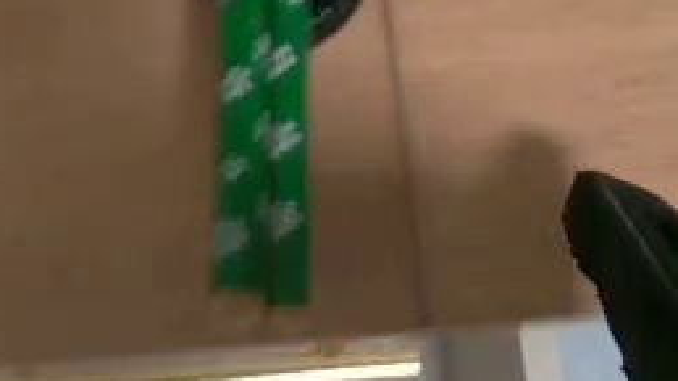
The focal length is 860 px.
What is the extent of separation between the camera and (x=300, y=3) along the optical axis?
6.43 inches

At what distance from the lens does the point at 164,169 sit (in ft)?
0.532

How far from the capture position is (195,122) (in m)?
0.165

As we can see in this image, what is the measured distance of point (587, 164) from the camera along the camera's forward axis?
176 millimetres

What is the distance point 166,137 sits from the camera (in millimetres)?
163

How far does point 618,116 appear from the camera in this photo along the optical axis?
17.8 cm

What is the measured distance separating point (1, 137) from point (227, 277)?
5.1cm

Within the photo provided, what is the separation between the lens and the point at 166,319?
15.8 centimetres

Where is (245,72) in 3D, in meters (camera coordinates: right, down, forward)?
(-0.018, -0.022, 0.159)

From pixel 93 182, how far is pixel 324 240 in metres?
0.045

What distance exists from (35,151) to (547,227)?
0.099 metres

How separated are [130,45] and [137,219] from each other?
0.035 meters

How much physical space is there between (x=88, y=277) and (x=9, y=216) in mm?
19

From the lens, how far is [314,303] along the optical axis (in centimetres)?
16.1

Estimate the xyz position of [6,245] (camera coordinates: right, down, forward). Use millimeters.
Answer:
(-63, 10, 154)

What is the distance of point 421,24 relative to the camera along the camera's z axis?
17.4 cm

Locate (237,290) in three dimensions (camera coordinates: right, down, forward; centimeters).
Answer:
(-1.9, 1.8, 15.6)

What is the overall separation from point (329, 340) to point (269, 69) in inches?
2.04
